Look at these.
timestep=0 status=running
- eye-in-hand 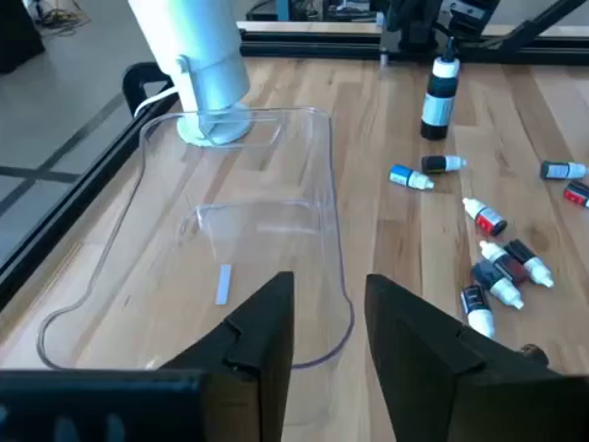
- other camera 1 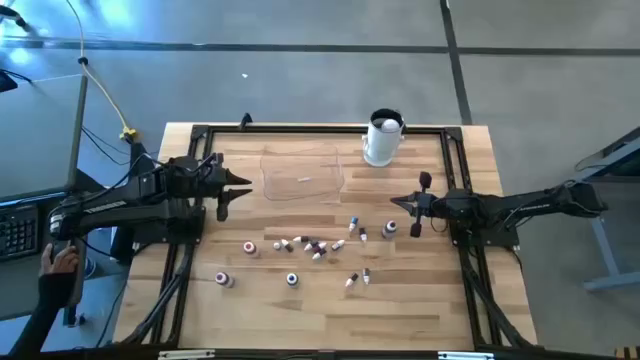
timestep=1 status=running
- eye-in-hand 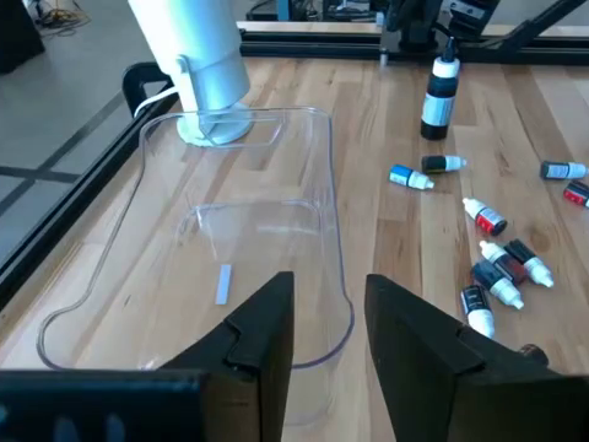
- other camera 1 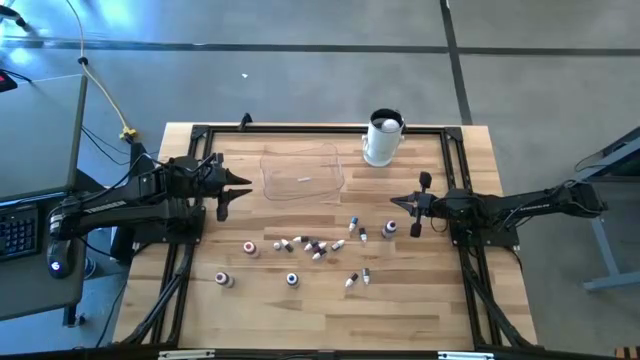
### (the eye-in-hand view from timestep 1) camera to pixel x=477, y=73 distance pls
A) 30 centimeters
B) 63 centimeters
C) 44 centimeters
B

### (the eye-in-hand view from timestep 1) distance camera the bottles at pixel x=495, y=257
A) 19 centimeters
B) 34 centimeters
B

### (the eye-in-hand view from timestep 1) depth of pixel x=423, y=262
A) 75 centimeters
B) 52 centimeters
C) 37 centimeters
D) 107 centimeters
C

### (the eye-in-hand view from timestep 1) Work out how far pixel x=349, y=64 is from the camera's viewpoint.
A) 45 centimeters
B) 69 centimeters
B

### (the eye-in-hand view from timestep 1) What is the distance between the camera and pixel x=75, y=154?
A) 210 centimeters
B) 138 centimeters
A

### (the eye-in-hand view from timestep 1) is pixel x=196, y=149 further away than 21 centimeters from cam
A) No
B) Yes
B

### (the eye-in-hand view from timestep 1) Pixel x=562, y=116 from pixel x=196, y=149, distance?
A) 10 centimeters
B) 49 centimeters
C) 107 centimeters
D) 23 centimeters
B

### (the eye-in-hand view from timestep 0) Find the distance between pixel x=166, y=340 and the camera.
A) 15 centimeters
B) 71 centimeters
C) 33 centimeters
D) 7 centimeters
C

